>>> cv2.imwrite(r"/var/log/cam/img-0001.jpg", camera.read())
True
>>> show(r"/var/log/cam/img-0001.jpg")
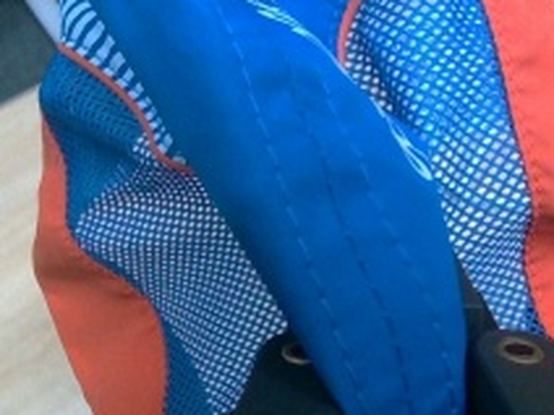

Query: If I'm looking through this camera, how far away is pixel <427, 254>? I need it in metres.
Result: 0.076
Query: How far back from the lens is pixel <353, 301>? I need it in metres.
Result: 0.073
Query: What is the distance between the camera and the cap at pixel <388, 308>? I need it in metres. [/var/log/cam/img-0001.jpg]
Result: 0.072
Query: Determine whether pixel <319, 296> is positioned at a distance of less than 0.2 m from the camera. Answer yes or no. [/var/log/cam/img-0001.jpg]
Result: Yes.
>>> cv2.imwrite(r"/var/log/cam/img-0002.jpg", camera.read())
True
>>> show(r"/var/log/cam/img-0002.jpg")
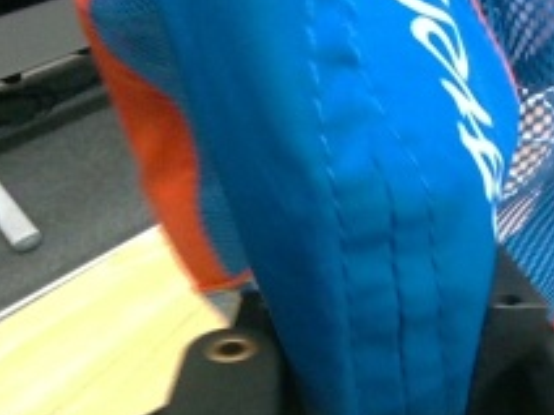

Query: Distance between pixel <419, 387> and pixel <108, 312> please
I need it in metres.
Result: 0.433
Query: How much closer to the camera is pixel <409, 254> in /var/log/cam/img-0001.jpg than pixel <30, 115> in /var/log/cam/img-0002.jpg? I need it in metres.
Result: 1.804
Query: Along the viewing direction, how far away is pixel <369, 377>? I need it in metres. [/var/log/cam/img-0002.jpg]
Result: 0.073
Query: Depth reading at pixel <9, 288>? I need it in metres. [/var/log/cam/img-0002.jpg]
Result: 1.306
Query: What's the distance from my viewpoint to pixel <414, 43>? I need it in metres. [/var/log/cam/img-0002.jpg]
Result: 0.076
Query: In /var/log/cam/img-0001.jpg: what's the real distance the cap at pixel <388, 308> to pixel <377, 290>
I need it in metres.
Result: 0.003
